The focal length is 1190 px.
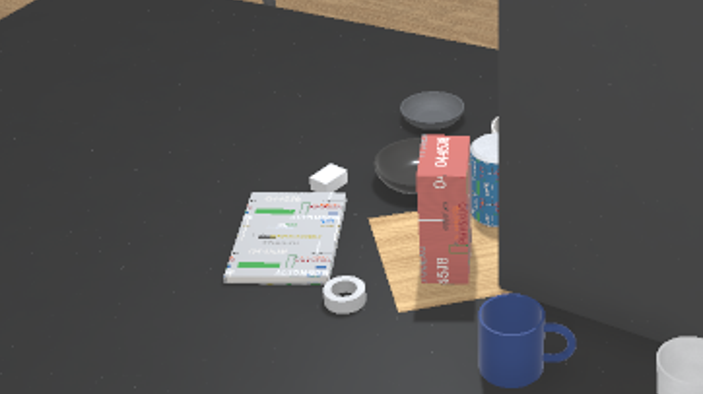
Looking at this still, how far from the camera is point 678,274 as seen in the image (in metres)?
1.326

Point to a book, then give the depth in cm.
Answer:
[288,237], 160.6 cm

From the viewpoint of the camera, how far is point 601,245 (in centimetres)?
137.1

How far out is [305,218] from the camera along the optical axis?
5.383ft

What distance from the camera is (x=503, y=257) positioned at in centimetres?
146.9

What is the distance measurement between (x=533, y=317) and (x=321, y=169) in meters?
0.468

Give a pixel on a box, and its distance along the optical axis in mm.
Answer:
[445,208], 1452 mm

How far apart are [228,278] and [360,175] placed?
28.8 cm

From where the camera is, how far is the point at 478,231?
1606 mm

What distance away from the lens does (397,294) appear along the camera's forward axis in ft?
4.946

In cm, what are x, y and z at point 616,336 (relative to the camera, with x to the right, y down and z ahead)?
(31.6, 16.8, 140.7)

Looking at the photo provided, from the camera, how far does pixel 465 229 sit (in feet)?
4.810

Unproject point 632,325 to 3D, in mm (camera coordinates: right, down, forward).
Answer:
(334, 154, 1404)

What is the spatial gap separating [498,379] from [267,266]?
1.185 feet

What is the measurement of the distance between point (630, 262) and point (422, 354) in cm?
26.7

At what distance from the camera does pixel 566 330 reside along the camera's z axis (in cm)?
132.6

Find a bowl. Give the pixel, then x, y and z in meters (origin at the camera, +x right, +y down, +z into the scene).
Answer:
[432,109], at (0.126, -0.137, 1.881)
